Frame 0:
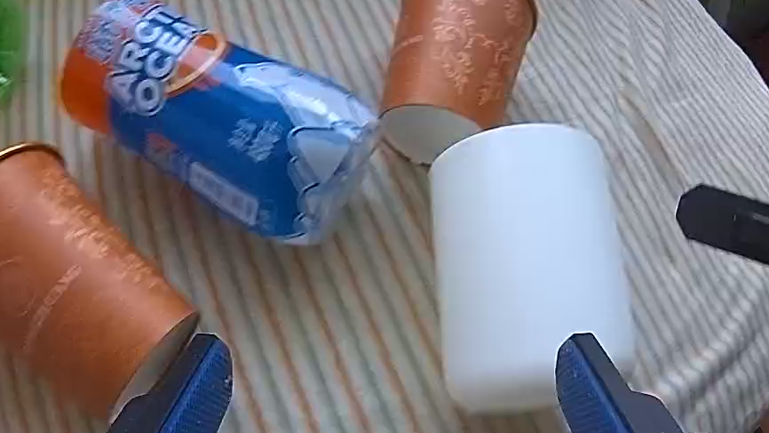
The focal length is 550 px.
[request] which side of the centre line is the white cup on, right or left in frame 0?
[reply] right
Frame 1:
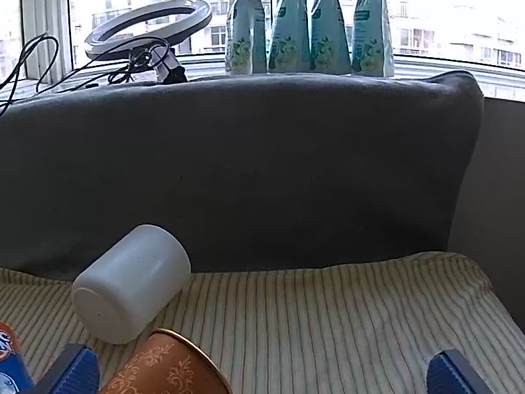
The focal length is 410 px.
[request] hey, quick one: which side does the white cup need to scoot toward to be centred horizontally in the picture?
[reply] right
